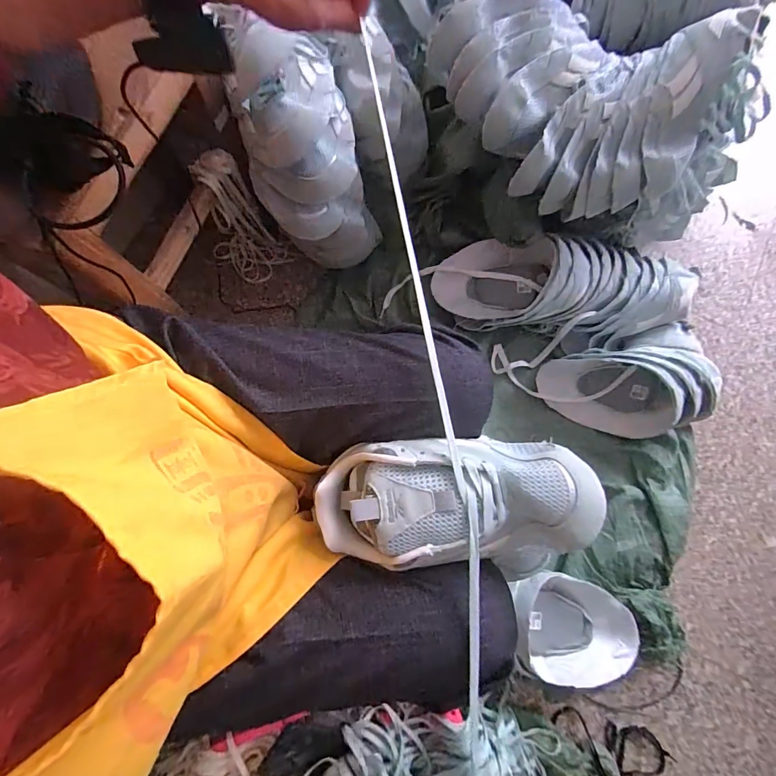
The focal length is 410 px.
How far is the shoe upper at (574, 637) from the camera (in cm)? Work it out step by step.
Edges: (518, 632), (639, 632)
True span ≈ 18.8 cm
Apparent span = 639 - 518 = 121 px
Distance from the camera = focal length · true span / apparent span = 410 · 18.8 / 121 = 63.7 cm
